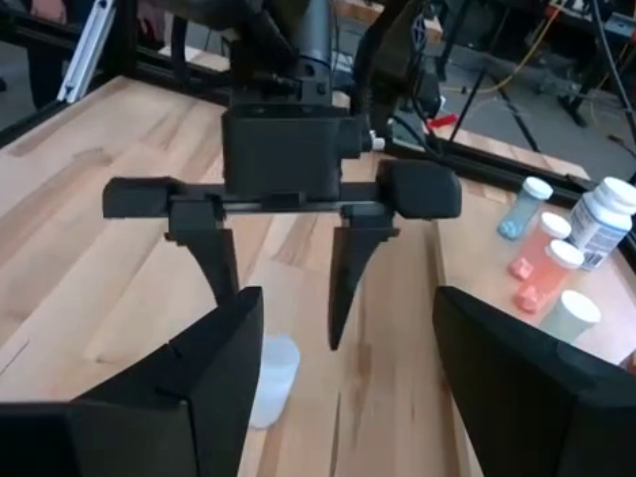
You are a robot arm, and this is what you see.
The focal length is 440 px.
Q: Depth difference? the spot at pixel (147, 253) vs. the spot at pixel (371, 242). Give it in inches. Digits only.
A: 5.7
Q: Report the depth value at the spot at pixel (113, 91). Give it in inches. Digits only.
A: 23.3
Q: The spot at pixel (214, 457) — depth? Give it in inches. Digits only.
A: 2.8
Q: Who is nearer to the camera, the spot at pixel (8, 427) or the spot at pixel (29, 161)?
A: spot at pixel (8, 427)
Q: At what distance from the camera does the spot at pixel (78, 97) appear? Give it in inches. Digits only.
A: 21.7
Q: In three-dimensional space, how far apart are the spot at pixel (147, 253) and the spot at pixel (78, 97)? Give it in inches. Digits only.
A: 11.9
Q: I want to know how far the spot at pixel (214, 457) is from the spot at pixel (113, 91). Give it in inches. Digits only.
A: 24.6
